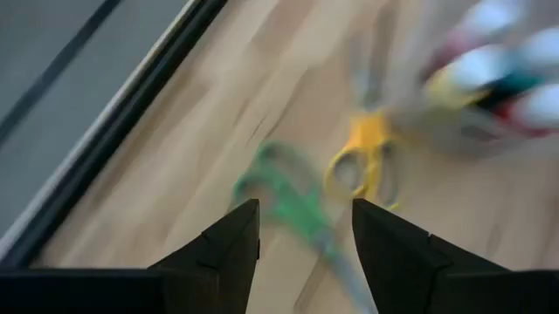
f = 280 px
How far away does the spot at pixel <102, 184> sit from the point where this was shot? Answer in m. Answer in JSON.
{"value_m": 0.297}
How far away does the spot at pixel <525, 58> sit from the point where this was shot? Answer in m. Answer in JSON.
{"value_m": 0.202}
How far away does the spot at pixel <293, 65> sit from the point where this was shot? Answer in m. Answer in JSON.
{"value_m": 0.320}
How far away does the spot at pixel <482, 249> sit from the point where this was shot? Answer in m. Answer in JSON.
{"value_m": 0.257}
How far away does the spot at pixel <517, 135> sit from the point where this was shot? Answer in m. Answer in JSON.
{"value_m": 0.203}
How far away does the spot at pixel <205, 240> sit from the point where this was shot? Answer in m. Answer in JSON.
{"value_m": 0.071}
